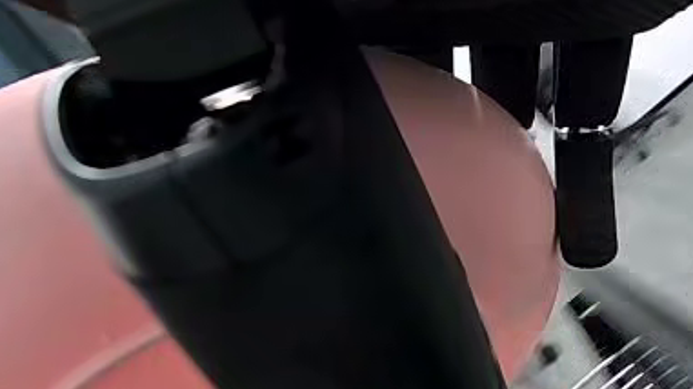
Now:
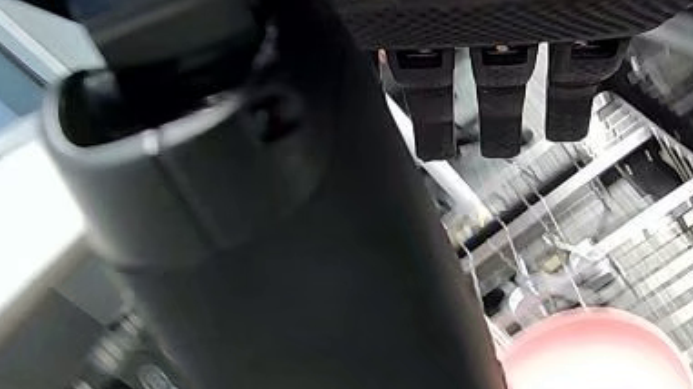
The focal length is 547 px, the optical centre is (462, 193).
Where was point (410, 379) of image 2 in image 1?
on the gripper
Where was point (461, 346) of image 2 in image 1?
on the gripper
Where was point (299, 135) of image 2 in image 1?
on the gripper
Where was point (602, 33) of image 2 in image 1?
on the gripper
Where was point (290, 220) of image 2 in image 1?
on the gripper
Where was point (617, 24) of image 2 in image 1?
on the gripper
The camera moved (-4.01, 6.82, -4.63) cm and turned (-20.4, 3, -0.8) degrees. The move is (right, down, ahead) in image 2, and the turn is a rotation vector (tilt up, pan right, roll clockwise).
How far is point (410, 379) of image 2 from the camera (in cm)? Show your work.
Same point in image 1: it moves with the camera, so can't triangulate
Depth by eye ~ 6.2 cm
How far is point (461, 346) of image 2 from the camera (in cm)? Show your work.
Same point in image 1: it moves with the camera, so can't triangulate
Depth by eye ~ 6.6 cm
